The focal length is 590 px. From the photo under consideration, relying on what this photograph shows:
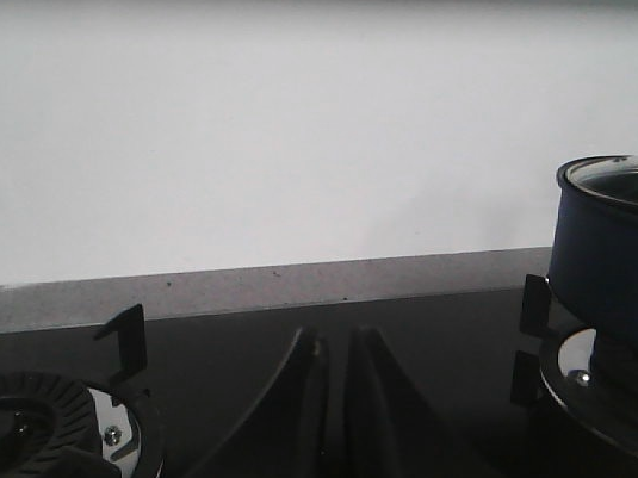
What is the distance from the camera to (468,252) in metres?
0.64

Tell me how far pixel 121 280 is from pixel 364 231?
24.2cm

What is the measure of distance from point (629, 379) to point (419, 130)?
0.985 feet

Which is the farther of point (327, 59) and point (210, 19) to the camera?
point (327, 59)

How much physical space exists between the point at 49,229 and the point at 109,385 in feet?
0.68

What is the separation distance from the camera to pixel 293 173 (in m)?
0.57

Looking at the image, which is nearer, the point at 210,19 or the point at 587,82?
the point at 210,19

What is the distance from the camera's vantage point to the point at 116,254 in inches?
22.36

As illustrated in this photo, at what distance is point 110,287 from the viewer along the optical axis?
555 mm

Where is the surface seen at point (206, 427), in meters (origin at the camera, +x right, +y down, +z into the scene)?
(-0.070, 0.117, 0.379)

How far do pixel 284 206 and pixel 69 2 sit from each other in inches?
9.99

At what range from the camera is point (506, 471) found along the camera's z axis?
1.125 ft

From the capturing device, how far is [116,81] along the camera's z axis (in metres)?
0.51

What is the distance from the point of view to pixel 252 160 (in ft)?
1.83

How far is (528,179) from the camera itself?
2.047ft

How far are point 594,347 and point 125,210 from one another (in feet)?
1.34

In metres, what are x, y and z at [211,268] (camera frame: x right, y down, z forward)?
(-0.107, 0.029, 0.593)

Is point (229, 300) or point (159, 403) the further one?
point (229, 300)

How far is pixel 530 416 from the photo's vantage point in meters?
0.39

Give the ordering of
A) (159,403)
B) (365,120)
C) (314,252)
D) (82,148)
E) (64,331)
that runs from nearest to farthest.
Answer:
1. (159,403)
2. (64,331)
3. (82,148)
4. (365,120)
5. (314,252)

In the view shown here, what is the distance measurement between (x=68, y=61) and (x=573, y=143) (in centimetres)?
49.7

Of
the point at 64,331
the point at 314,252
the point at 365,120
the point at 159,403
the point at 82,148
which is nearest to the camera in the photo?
the point at 159,403

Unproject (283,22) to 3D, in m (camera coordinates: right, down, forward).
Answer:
(-0.032, -0.192, 0.513)
